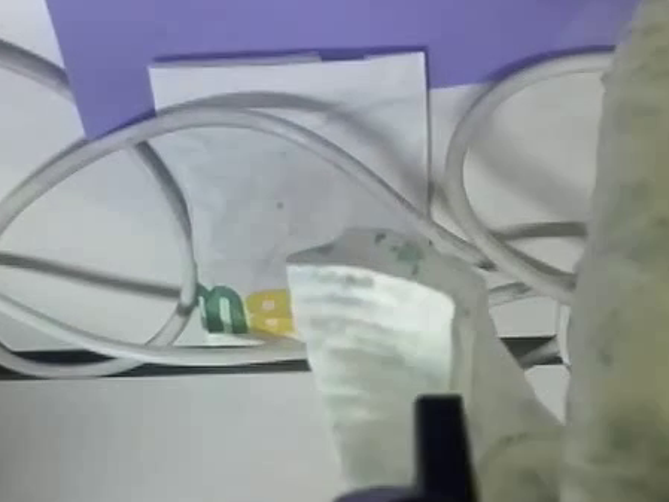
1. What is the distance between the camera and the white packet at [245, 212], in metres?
The camera is 0.541 metres from the white packet at [245, 212].
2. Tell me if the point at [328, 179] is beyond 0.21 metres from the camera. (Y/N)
Y
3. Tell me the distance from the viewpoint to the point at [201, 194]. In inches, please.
About 21.2 inches.
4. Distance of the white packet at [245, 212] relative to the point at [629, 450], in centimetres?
That's roughly 37.7 centimetres.
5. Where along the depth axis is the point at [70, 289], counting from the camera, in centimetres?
The camera is 58.4 centimetres from the point at [70, 289].
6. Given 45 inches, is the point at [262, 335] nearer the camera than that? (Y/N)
Y
